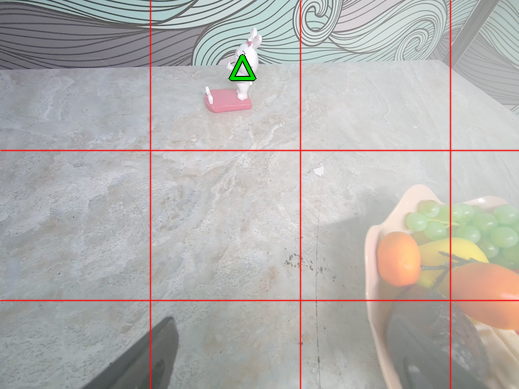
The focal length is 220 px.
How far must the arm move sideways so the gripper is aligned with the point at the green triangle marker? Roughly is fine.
left 6 centimetres
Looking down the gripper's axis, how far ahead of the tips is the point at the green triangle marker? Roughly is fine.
32 centimetres
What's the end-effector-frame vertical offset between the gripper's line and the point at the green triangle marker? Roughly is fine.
up 11 centimetres
